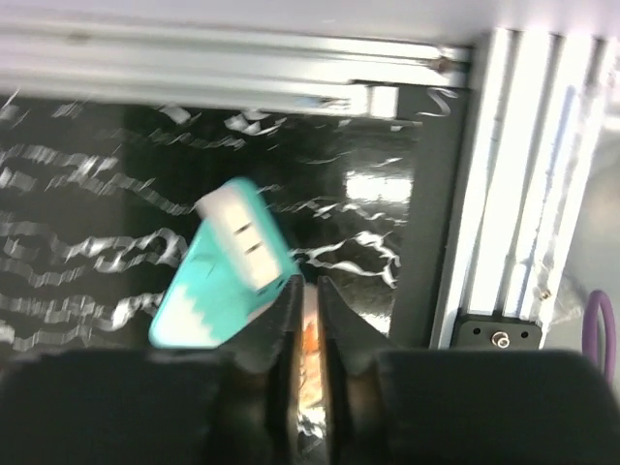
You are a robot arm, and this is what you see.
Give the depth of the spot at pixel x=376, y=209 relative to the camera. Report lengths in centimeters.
29.8
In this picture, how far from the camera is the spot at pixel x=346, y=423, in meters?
0.060
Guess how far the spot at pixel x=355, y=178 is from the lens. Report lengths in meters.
0.292
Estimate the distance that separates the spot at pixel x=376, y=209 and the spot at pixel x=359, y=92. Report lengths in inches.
3.6
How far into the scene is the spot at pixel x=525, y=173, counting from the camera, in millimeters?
287
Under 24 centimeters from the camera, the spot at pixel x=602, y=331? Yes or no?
No.
